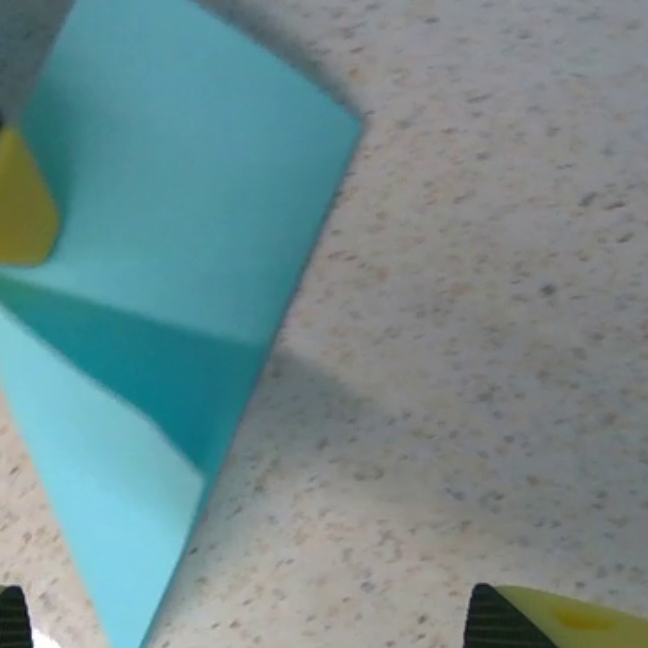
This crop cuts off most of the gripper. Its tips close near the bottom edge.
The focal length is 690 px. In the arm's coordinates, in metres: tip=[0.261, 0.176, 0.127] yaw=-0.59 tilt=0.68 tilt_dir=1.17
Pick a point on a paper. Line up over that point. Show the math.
Paper: pixel (184, 199)
Spot straight below the gripper: (308, 559)
Offset right in the image ≈ -0.032 m
Offset up in the image ≈ 0.107 m
Image right, in the arm's axes = (cos(yaw), sin(yaw)) = (cos(-0.59), sin(-0.59)) = (0.831, -0.556)
Image up, in the arm's axes = (-sin(yaw), cos(yaw)) = (0.556, 0.831)
Move = offset right × image right + offset up × image up = -0.032 × (0.831, -0.556) + 0.107 × (0.556, 0.831) = (0.033, 0.107) m
Goal = tip + move = (0.261, 0.176) + (0.033, 0.107) = (0.294, 0.283) m
Length of the move = √(0.033² + 0.107²) = 0.112 m
Already lined up (within 0.02 m)? 0.112 ≥ 0.02, so no
